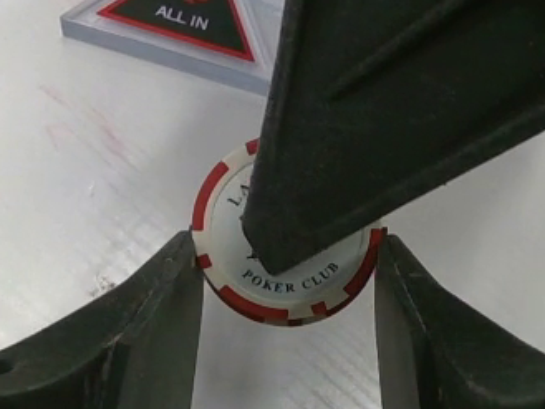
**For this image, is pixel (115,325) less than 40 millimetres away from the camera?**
no

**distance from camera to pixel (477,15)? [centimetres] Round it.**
10 centimetres

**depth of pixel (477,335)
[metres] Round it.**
0.09 metres

